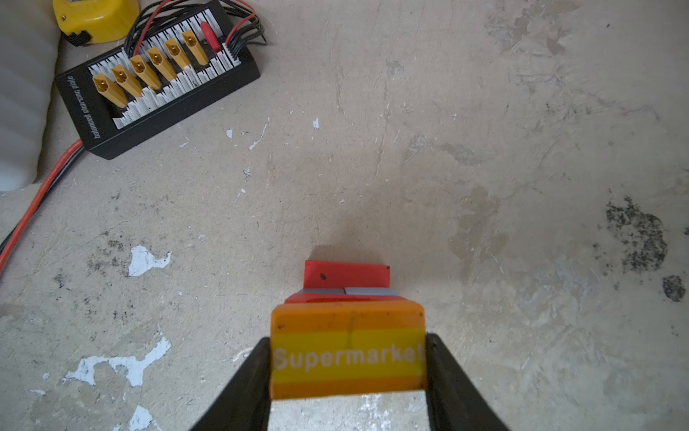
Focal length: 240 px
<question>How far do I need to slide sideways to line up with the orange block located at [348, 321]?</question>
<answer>Right by 3 millimetres.</answer>
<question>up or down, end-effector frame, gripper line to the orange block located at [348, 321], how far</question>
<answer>Up by 14 millimetres.</answer>
